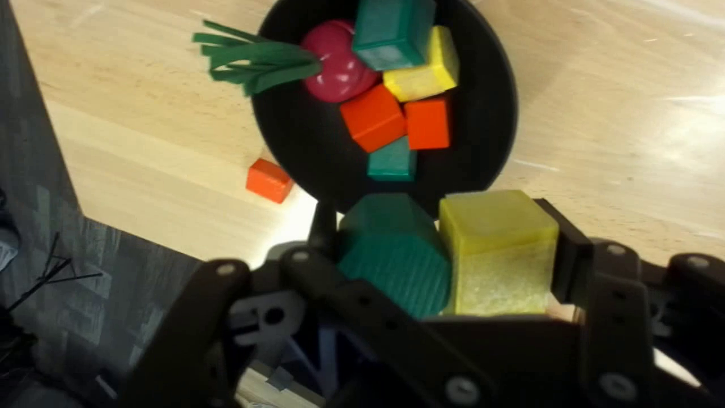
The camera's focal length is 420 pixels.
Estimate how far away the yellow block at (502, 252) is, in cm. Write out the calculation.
Physical size ~ 3.3 cm
Opposite edges: (451, 255), (555, 250)
Size in pixels = sqrt((555 - 451)**2 + (255 - 250)**2) = 104 px
Depth = focal length * physical size / size in pixels = 420 * 3.3 / 104 = 13.3 cm
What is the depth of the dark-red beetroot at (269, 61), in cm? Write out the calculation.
Physical size ~ 8.9 cm
Opposite edges: (209, 61), (361, 61)
Size in pixels = 361 - 209 = 152 px
Depth = focal length * physical size / size in pixels = 420 * 8.9 / 152 = 24.6 cm
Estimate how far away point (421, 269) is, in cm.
13.2
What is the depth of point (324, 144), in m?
0.326
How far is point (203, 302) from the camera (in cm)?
9.7
